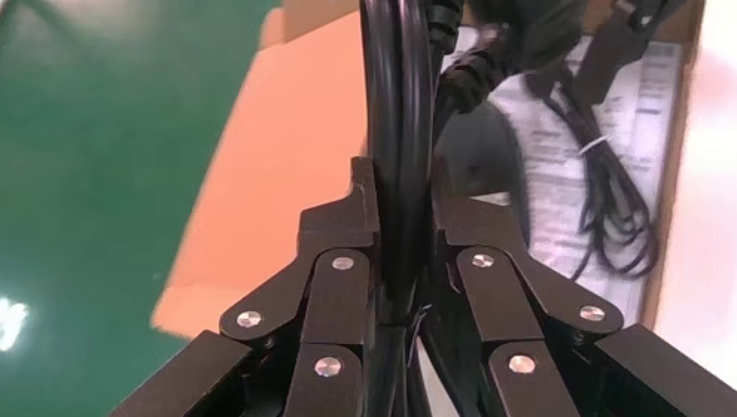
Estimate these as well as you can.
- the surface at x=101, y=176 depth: 1.43 m
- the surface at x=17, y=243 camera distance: 1.41 m
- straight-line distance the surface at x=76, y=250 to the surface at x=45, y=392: 0.29 m
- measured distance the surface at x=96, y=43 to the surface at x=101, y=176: 0.37 m
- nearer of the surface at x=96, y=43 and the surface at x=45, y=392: the surface at x=45, y=392
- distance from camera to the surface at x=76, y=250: 1.37 m
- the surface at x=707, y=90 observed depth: 0.41 m
